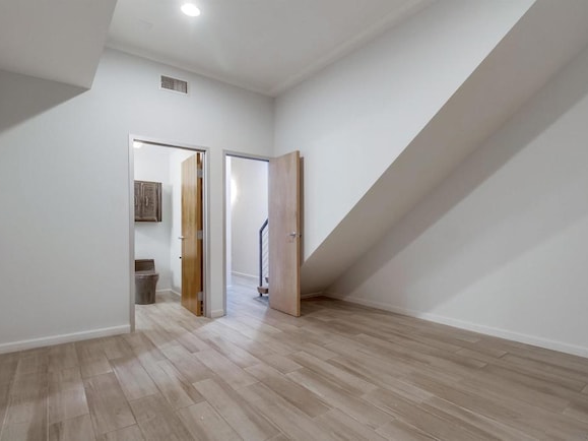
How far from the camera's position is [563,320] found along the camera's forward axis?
2.78m

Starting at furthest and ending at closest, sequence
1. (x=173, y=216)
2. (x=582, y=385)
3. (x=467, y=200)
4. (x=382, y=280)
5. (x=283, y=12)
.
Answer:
1. (x=173, y=216)
2. (x=382, y=280)
3. (x=467, y=200)
4. (x=283, y=12)
5. (x=582, y=385)

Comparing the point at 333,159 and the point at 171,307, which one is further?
the point at 171,307

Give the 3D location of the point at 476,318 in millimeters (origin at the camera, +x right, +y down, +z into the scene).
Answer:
(1898, 1016, 3369)

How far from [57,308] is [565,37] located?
4.87 m

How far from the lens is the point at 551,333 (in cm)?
285

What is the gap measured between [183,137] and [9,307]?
7.57ft

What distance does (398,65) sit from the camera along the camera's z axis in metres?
3.10

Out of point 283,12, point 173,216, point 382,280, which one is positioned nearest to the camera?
point 283,12

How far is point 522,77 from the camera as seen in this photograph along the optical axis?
2684mm

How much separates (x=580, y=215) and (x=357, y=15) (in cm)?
260

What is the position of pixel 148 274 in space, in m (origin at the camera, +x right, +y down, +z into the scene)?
(-2.13, 0.80, 4.90)

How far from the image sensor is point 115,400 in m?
2.14

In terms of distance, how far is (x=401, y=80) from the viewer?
306 centimetres

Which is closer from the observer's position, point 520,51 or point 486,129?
point 520,51

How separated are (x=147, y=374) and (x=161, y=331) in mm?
1077

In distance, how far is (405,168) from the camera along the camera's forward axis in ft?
10.7

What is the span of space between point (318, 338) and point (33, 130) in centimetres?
331

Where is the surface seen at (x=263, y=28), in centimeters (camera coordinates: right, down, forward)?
(-29, -182, 314)

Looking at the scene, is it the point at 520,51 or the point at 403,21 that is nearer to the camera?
the point at 520,51

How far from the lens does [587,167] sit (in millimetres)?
2665

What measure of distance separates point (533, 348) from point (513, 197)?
137cm

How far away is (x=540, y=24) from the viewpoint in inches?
91.0
